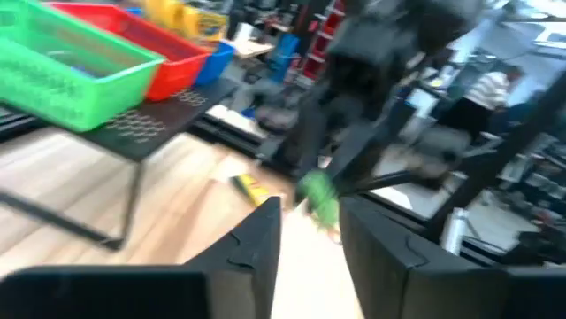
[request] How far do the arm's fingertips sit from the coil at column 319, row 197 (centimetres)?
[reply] 8.6
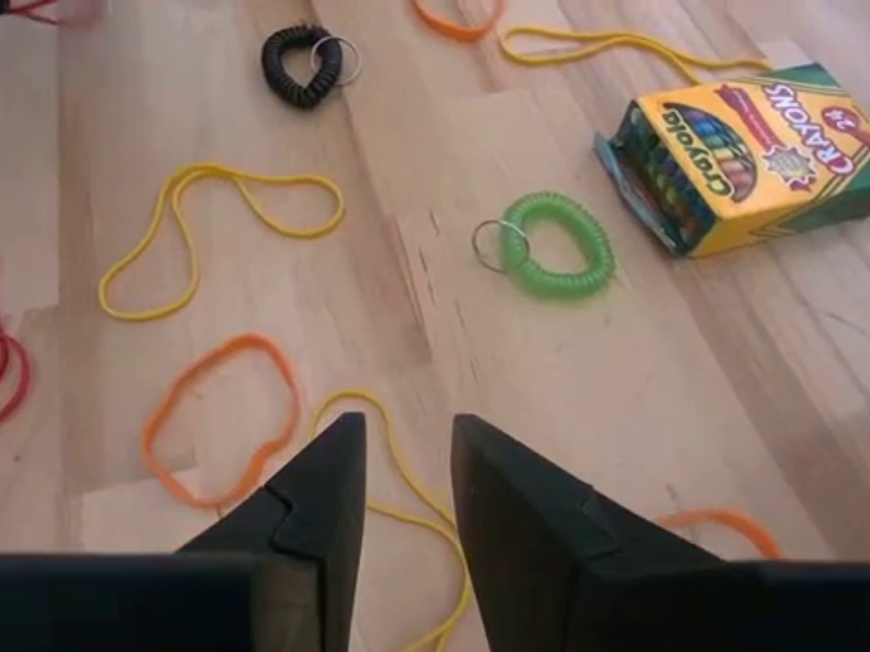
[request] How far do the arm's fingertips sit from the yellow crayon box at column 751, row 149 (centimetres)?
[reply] 23.2
